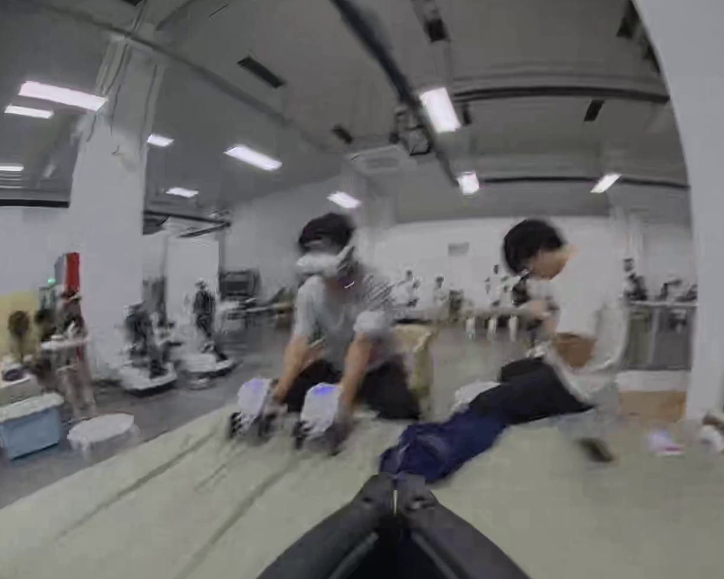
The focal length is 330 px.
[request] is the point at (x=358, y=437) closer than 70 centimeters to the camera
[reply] nope
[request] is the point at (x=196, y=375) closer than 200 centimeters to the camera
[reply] nope
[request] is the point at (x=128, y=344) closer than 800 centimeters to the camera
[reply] yep
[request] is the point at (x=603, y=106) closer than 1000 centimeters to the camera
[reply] yep
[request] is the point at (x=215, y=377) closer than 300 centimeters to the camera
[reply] nope
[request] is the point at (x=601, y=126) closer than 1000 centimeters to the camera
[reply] yep
